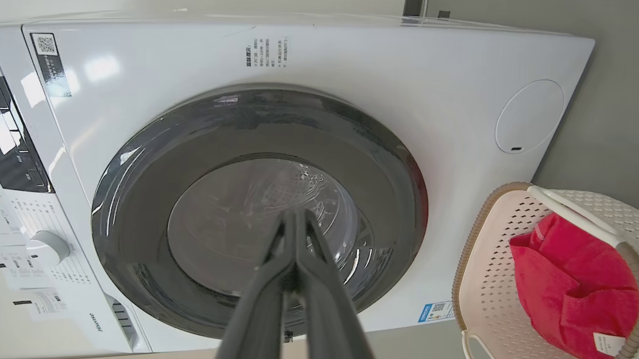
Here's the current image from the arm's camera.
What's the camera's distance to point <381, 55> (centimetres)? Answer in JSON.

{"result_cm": 39}

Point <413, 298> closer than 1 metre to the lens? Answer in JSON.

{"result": true}

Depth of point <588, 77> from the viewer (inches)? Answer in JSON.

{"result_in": 19}

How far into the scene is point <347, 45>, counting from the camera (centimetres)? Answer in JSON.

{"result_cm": 37}

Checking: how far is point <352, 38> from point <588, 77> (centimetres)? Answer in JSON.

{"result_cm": 38}

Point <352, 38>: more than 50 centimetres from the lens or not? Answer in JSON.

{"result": false}

